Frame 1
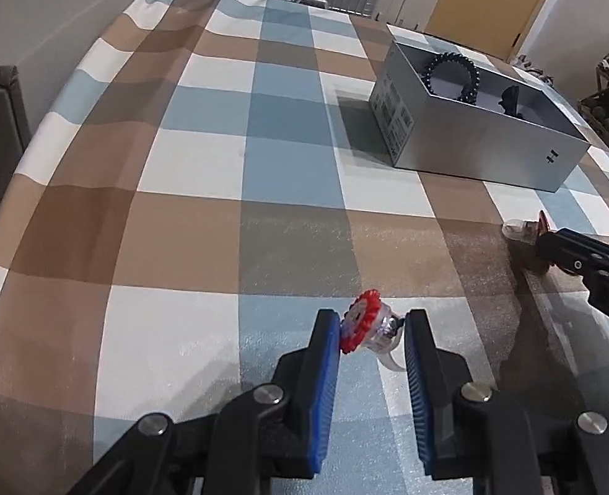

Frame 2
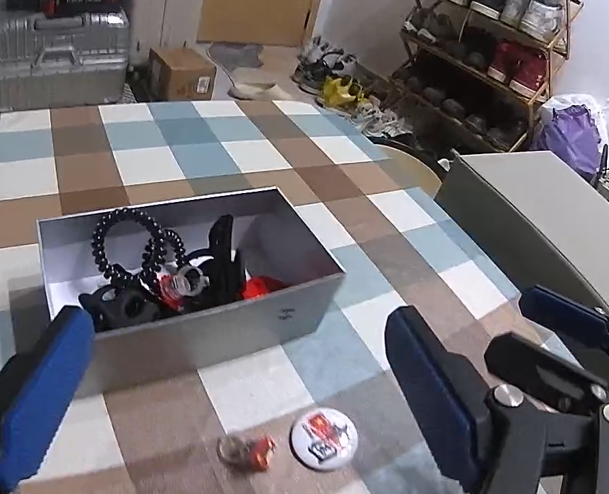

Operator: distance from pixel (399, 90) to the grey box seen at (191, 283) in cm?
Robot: Around 161.9 centimetres, point to point.
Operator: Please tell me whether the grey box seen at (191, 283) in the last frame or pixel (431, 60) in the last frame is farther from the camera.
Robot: I think pixel (431, 60) in the last frame.
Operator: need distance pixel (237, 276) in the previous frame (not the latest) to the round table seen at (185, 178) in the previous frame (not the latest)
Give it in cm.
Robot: Approximately 7.5 centimetres.
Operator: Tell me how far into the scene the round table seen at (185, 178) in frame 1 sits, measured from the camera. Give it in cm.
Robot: It's about 22.0 centimetres away.
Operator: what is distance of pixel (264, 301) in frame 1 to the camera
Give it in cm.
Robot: It's 18.0 centimetres away.
